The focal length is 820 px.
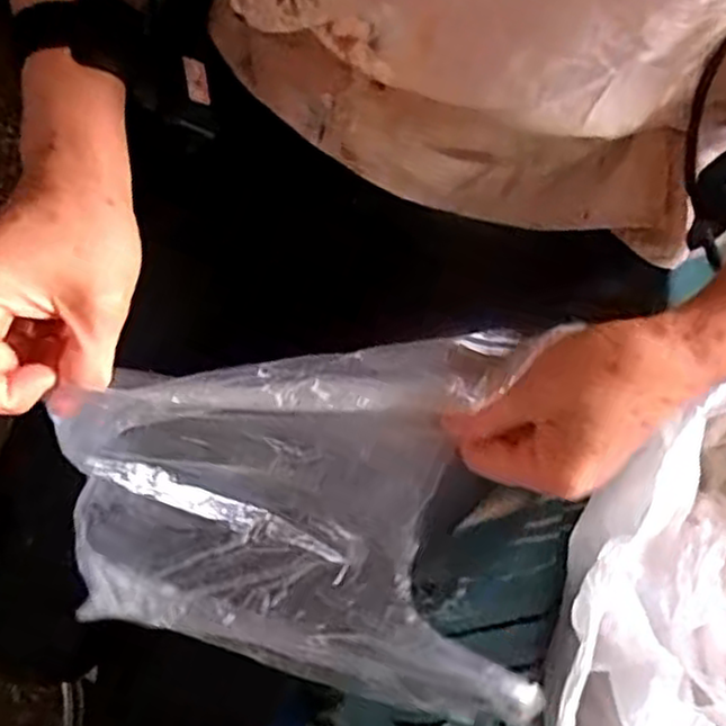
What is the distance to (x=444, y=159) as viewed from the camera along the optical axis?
15.92 inches

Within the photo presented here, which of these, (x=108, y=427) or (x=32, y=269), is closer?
(x=32, y=269)

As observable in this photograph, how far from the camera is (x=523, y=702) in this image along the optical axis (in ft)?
1.355

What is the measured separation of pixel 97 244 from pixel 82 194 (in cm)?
2.3

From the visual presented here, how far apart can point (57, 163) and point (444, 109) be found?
179mm

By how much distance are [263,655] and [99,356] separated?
0.666 ft

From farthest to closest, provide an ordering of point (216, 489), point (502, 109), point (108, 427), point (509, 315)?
point (509, 315)
point (216, 489)
point (108, 427)
point (502, 109)

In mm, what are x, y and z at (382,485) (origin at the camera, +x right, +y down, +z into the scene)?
(10, 65, 428)

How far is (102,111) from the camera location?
0.376 m

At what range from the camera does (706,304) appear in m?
0.370

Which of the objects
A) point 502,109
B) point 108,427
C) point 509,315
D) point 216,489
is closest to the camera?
point 502,109

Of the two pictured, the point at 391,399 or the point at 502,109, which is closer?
the point at 502,109

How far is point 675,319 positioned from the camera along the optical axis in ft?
1.207

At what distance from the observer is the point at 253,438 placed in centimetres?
39.9

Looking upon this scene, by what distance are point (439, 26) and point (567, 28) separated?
0.161 ft

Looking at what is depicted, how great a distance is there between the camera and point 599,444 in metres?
0.371

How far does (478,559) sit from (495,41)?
341 millimetres

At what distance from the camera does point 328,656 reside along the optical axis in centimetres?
45.1

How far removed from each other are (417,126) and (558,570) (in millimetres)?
305

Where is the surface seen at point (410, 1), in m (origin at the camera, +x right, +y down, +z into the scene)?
(0.018, -0.135, 0.306)

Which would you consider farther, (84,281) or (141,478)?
(141,478)

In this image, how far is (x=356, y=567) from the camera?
0.458 metres

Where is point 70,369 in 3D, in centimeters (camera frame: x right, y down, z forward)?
(-13.1, 0.3, 36.5)
